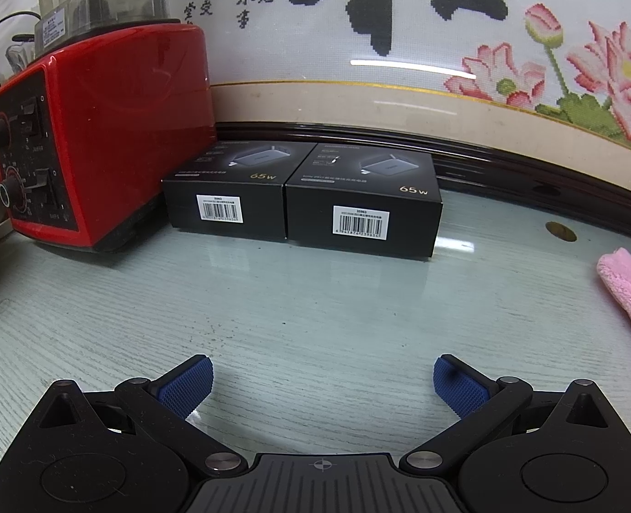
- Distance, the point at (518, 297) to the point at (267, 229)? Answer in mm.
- Roughly 182 mm.
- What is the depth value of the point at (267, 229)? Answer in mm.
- Roughly 244 mm.
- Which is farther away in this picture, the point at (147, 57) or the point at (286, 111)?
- The point at (286, 111).
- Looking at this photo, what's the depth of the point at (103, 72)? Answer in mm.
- Roughly 172 mm.
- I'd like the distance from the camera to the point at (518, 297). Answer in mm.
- Roughly 199 mm.
